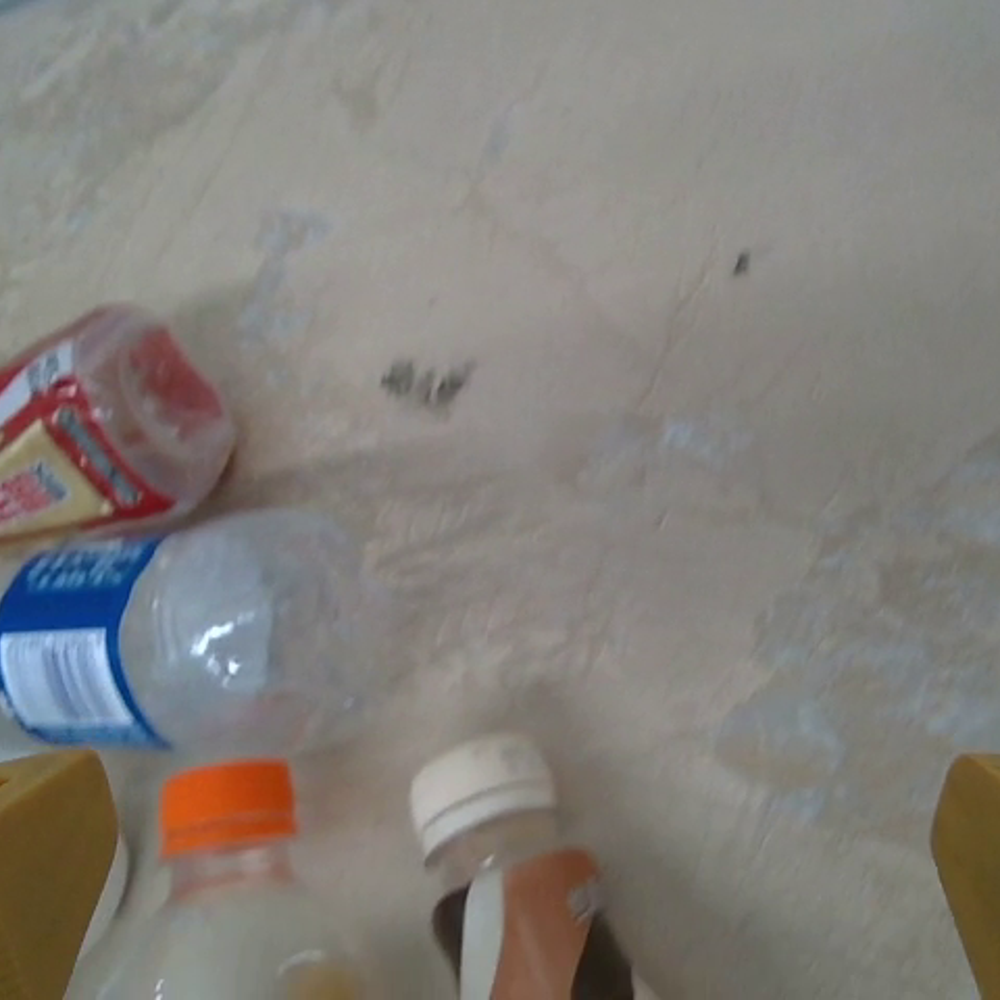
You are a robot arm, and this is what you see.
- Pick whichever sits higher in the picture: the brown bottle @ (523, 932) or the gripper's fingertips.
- The gripper's fingertips
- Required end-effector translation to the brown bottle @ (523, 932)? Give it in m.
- Right: 0.000 m; down: 0.073 m; forward: 0.034 m
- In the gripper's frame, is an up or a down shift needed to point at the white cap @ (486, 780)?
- Down
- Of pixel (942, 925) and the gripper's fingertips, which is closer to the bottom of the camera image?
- Pixel (942, 925)
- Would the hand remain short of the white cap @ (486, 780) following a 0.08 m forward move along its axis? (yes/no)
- No
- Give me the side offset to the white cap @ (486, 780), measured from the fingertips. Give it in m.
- Left: 0.008 m
